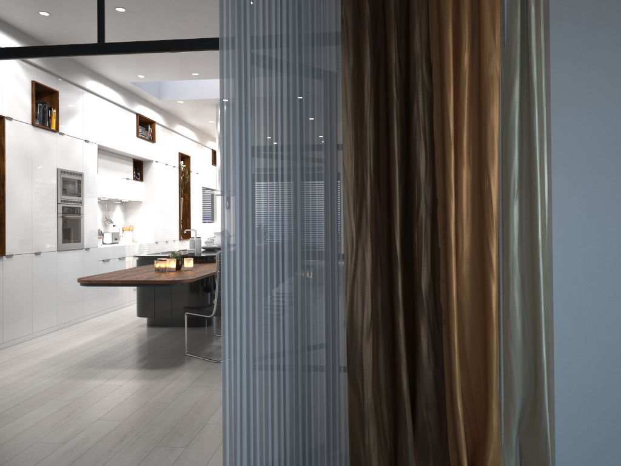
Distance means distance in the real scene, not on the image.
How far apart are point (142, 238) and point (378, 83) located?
26.4ft

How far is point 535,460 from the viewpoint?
2084 millimetres

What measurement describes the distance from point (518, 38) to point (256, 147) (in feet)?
3.76

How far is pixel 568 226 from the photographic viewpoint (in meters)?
2.19

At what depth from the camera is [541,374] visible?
2052 mm

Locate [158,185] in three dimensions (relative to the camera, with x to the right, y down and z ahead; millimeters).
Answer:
(-2727, -591, 9652)

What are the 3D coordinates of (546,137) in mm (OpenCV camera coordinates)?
(939, -325, 2144)

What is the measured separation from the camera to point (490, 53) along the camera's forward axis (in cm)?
213

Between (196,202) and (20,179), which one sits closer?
(20,179)

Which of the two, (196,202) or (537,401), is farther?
(196,202)

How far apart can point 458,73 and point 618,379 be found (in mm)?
1394

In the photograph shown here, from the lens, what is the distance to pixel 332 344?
2237 millimetres

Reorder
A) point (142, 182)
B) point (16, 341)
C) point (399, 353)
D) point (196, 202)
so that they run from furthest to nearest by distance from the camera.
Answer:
1. point (196, 202)
2. point (142, 182)
3. point (16, 341)
4. point (399, 353)

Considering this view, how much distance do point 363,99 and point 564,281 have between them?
110 centimetres

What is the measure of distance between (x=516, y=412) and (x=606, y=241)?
2.55 feet

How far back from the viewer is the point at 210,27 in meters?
2.59

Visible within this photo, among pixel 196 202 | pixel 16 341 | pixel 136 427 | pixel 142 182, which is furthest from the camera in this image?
pixel 196 202

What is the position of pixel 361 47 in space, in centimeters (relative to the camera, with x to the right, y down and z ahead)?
(20, -68, 213)

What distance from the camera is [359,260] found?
6.86ft

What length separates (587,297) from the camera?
2.18 m

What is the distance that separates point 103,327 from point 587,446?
580 cm

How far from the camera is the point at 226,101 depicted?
232cm

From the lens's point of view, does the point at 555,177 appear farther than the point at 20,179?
No
